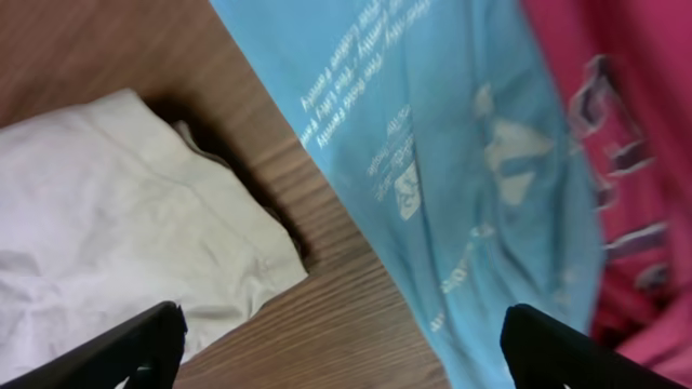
the spot at pixel (222, 271) distance to camera - 22 centimeters
the spot at pixel (88, 54) distance to camera - 20 centimeters
the spot at pixel (177, 362) distance to camera - 9 centimeters
